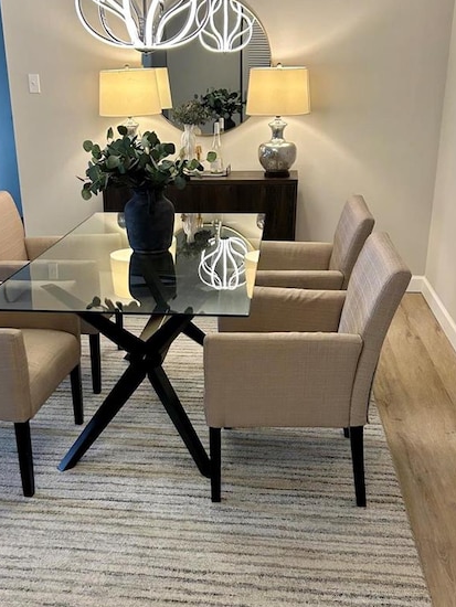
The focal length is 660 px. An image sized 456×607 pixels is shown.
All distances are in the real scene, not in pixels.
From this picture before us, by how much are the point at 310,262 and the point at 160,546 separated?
5.13 ft

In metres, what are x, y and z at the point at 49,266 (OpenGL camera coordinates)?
(-0.71, 0.15, -2.60)

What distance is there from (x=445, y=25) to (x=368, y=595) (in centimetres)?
333

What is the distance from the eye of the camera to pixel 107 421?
98.3 inches

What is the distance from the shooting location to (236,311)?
210 centimetres

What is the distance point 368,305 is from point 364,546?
76 cm

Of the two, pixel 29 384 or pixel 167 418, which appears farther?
pixel 167 418

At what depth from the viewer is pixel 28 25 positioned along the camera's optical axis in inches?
163

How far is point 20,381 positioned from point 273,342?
2.74ft

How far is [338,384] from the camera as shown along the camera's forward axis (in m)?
2.13

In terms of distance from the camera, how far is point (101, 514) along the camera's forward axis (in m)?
2.16

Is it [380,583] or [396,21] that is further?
[396,21]

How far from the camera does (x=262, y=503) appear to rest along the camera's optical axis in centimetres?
225

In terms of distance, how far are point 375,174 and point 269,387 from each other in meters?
2.51

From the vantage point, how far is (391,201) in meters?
4.28

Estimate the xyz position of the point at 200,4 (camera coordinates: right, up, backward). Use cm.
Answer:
(-17, 182, -408)

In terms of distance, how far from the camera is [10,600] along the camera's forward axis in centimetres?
180

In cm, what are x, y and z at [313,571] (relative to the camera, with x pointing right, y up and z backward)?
(25, -80, -195)

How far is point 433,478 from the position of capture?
242 centimetres

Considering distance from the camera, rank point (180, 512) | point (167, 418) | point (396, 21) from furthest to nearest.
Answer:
point (396, 21) > point (167, 418) > point (180, 512)

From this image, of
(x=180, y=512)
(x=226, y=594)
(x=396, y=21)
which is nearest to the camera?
(x=226, y=594)

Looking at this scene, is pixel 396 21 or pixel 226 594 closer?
pixel 226 594

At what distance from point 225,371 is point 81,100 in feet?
9.13
